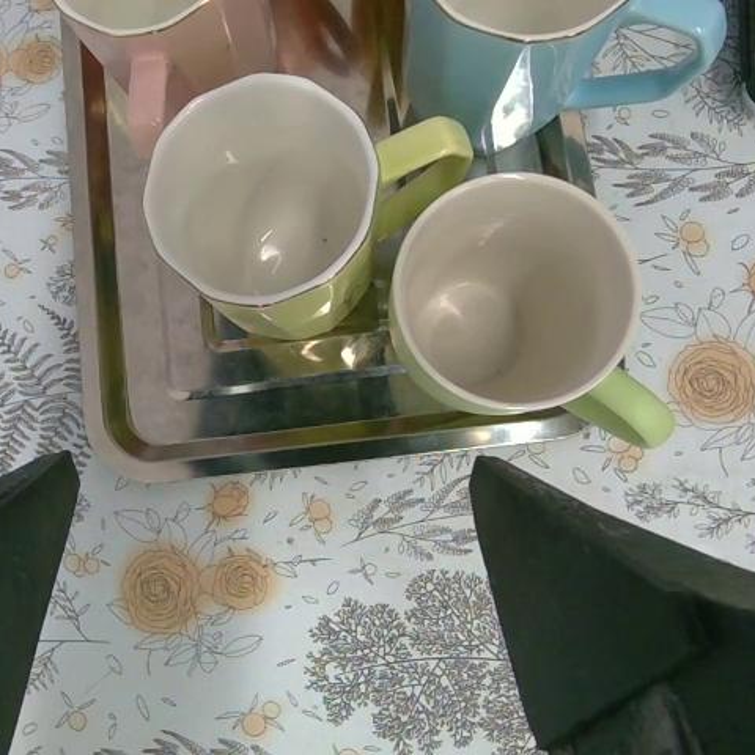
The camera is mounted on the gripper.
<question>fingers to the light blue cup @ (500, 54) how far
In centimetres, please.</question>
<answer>approx. 18 centimetres</answer>
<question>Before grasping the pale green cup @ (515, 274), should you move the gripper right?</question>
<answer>yes</answer>
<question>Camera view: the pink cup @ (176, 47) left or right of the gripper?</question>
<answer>left</answer>
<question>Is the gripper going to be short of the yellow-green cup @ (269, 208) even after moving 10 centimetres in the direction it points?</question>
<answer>yes</answer>
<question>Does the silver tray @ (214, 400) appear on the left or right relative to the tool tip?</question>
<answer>left</answer>
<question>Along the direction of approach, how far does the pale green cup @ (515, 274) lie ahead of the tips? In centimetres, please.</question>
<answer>approx. 15 centimetres</answer>
